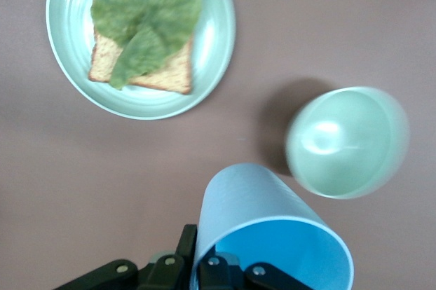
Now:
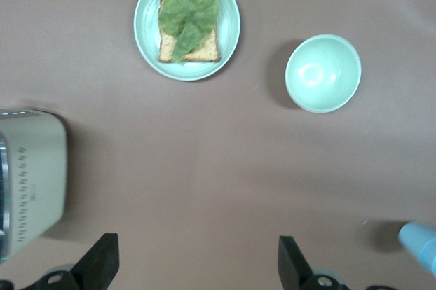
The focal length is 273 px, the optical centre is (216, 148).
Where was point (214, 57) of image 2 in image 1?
[183, 88]
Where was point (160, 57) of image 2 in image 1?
[91, 74]
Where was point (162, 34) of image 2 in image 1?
[98, 36]
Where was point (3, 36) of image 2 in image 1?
out of view
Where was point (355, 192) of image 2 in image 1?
hidden
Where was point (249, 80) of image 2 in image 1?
[233, 127]
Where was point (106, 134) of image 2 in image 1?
out of view
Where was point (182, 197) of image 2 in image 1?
hidden
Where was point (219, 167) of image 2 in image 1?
[169, 242]
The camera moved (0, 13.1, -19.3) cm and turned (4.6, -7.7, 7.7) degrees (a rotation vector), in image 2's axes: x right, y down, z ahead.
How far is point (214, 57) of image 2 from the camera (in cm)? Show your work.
Match in image 1: (183, 88)
Lens distortion: small
Without the rotation = (183, 88) rotated by (-4.6, 7.7, -7.7) degrees = (214, 113)
Shift in y = 113 − 57 = 56 px
Pixels from centre = 113 − 148 = -35 px
Depth = (focal length × move down − pixels from centre × move ahead) / shift = (273 × 13.1 − (-35) × (-19.3)) / 56 = (3576.3 − 675.5) / 56 = 2900.8 / 56 = 51.8 cm
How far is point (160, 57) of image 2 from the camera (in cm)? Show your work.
Match in image 1: (91, 74)
Lens distortion: small
Without the rotation = (91, 74) rotated by (-4.6, 7.7, -7.7) degrees = (128, 114)
Shift in y = 114 − 57 = 57 px
Pixels from centre = 114 − 148 = -34 px
Depth = (focal length × move down − pixels from centre × move ahead) / shift = (273 × 13.1 − (-34) × (-19.3)) / 57 = (3576.3 − 656.2) / 57 = 2920.1 / 57 = 51.2 cm
